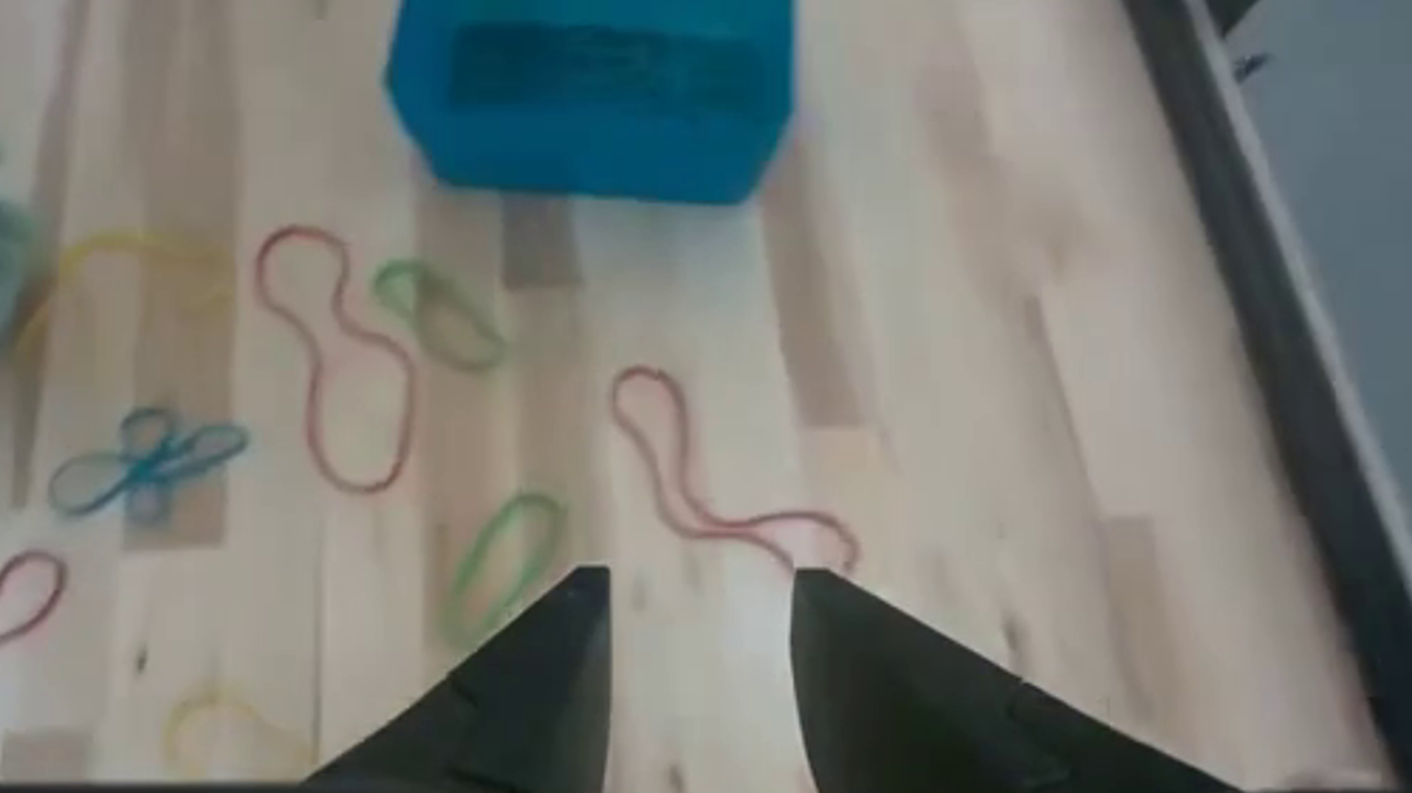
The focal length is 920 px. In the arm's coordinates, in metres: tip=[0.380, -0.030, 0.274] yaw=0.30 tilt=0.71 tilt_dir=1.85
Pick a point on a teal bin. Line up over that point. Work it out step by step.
Teal bin: at (591, 66)
Where the gripper would land: (633, 726)
Error right in the picture ≈ -0.021 m
Error up in the picture ≈ 0.337 m
Picture right, in the arm's axes = (cos(yaw), sin(yaw)) = (cos(0.30), sin(0.30)) = (0.955, 0.296)
Picture up, in the arm's axes = (-sin(yaw), cos(yaw)) = (-0.296, 0.955)
Move = error right × picture right + error up × picture up = -0.021 × (0.955, 0.296) + 0.337 × (-0.296, 0.955) = (-0.120, 0.316) m
Target = tip + move = (0.380, -0.030) + (-0.120, 0.316) = (0.260, 0.286) m
Length of the move = √((-0.120)² + 0.316²) = 0.338 m
Lined up before moving (within 0.02 m)? 0.338 ≥ 0.02, so no
